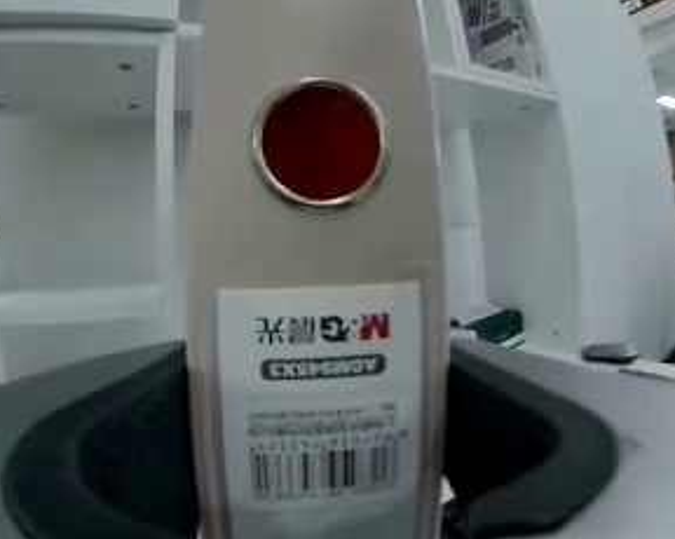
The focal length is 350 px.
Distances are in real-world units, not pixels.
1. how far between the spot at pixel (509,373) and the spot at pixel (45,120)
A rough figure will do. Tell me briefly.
roughly 62 cm
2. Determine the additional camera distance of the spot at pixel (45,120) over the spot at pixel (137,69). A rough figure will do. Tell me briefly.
Looks like 11 cm.
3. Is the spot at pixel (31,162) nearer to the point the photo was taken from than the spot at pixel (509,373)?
no
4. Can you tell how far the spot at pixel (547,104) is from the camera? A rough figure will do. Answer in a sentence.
Its depth is about 60 cm.
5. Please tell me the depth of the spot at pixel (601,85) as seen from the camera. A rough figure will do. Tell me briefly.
Close to 116 cm.
